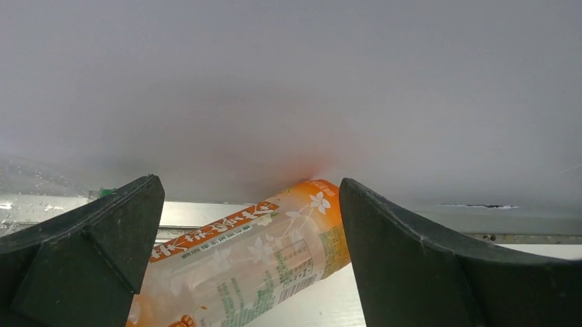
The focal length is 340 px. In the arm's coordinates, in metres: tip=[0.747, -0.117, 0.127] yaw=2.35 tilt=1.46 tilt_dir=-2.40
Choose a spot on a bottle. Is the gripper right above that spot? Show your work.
Bottle: at (227, 271)
Where the gripper would land: (219, 223)
Gap right in the image ~ 0.004 m
Gap up in the image ~ -0.028 m
Image right, in the arm's axes = (cos(yaw), sin(yaw)) = (cos(2.35), sin(2.35)) = (-0.703, 0.711)
Image up, in the arm's axes = (-sin(yaw), cos(yaw)) = (-0.711, -0.703)
Move = gap right * image right + gap up * image up = 0.004 * (-0.703, 0.711) + (-0.028) * (-0.711, -0.703) = (0.017, 0.023) m
Goal = tip + move = (0.747, -0.117) + (0.017, 0.023) = (0.764, -0.094) m
Distance to move = sqrt(0.017**2 + 0.023**2) = 0.029 m
Lined up (within 0.02 m)? 0.029 >= 0.02, so no
